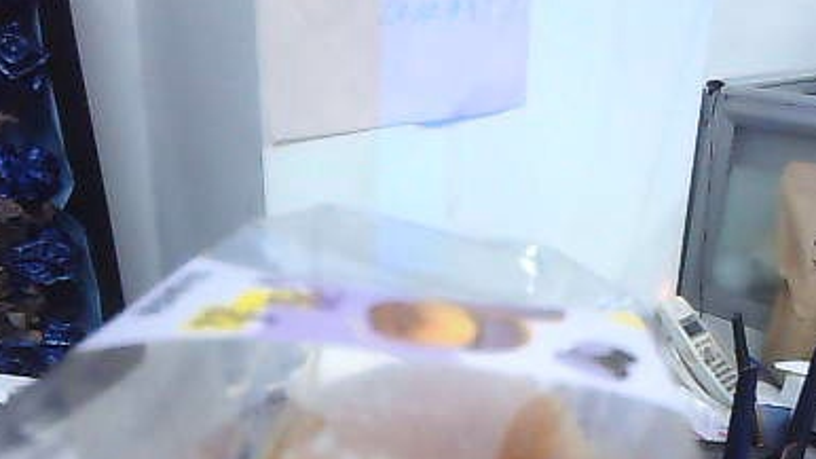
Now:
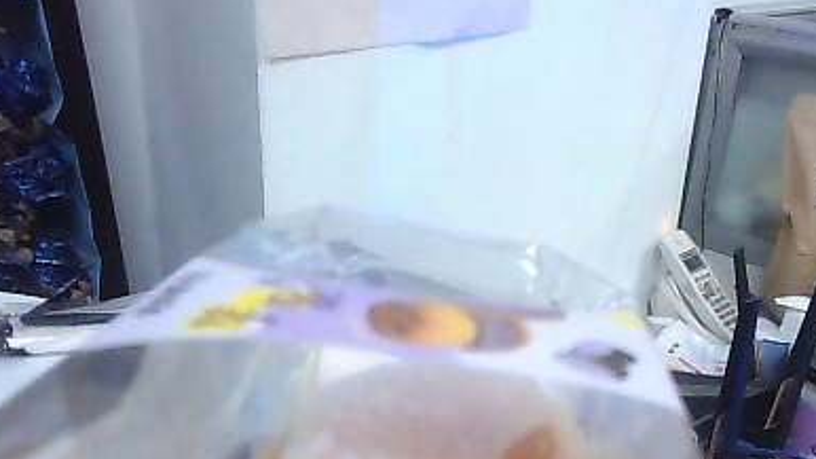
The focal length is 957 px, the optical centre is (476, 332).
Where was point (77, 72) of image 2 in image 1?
[87, 159]
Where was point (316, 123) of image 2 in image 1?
[319, 202]
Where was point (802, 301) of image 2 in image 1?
[801, 365]
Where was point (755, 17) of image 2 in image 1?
[746, 89]
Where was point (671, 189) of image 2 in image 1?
[668, 257]
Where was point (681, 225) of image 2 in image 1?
[680, 292]
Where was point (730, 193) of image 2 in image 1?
[727, 260]
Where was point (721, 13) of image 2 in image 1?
[713, 85]
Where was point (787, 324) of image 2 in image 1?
[788, 389]
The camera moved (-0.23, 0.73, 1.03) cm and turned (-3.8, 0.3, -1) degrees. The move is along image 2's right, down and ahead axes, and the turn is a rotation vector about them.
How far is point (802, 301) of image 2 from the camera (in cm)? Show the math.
Same point in image 1: (801, 365)
Lens distortion: small
Without the rotation = (801, 365) rotated by (3.8, -0.3, 1) degrees = (795, 307)
Disparity in x = 795 - 802 = -7 px, too small to triangulate
Depth by eye ≈ 104.0 cm
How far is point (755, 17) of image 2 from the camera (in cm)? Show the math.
Same point in image 1: (746, 89)
Lens distortion: small
Without the rotation = (746, 89) rotated by (3.8, -0.3, 1) degrees = (751, 25)
Disparity in y = 25 - 17 = 8 px, too small to triangulate
Depth by eye ≈ 128.3 cm
